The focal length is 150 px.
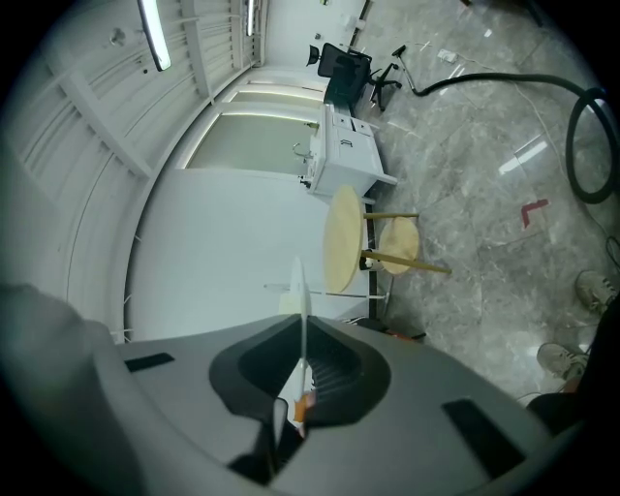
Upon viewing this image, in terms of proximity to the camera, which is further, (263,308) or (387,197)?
(387,197)

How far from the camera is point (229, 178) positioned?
140.7cm

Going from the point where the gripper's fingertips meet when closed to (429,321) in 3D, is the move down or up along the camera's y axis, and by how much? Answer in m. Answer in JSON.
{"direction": "down", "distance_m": 0.468}

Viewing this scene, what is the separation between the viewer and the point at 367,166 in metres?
1.191

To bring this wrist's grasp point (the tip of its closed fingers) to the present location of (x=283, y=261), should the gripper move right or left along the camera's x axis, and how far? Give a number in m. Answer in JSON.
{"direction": "left", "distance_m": 0.237}

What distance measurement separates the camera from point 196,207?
4.184 feet

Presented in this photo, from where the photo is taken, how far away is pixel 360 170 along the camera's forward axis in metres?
1.164

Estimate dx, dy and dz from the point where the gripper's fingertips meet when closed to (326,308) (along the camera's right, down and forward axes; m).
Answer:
(0.163, 0.531, 1.178)

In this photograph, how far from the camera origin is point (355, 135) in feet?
4.219

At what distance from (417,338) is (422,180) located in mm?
1182

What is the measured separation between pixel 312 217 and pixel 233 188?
2.925ft

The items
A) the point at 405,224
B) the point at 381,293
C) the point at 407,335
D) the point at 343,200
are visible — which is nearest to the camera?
the point at 343,200

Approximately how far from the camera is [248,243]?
129.6cm

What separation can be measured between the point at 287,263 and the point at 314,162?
44.48 inches

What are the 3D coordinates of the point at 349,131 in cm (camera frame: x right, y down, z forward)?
(41.2, -120.2, 128.5)

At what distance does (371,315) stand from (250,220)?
5.027 feet

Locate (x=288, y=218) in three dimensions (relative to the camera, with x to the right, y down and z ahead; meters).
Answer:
(-0.216, -0.266, 1.418)

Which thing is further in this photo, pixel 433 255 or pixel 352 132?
pixel 352 132

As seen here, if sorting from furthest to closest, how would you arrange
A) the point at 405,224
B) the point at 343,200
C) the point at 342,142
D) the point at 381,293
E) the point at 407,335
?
the point at 381,293, the point at 342,142, the point at 407,335, the point at 405,224, the point at 343,200

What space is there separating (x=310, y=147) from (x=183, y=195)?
162.9cm

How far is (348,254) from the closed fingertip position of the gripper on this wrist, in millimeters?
536

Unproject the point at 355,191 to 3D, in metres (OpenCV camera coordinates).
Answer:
(0.192, -0.231, 0.590)

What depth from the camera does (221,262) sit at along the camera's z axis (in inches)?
47.82

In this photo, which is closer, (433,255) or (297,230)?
(433,255)

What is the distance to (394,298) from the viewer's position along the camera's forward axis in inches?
45.48

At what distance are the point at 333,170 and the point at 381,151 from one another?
2.733 feet

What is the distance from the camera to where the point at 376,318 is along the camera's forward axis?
4.378 feet
